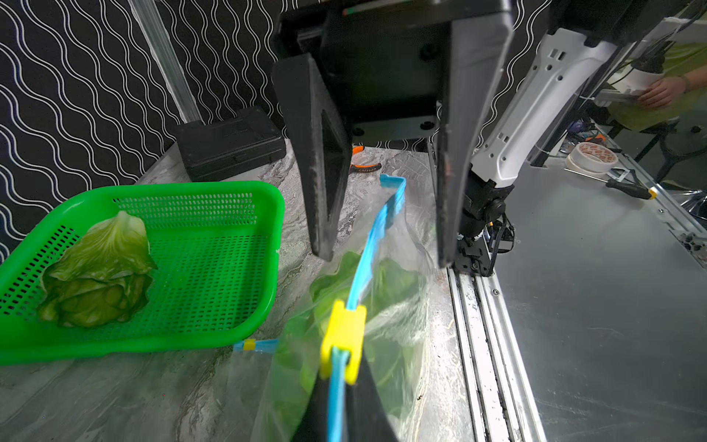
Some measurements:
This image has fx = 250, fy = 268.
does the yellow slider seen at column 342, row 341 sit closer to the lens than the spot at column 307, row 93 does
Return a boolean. True
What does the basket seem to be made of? Green plastic
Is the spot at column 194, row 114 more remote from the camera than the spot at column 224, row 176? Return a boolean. True
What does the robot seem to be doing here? It seems to be handling the zip closure of a clear bag with something green and leafy inside.
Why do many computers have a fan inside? The fan moves air over hot parts to keep them from overheating.
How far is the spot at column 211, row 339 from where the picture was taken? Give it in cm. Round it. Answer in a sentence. It's roughly 31 cm from the lens.
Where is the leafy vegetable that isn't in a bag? It is sitting in the green basket on the left.
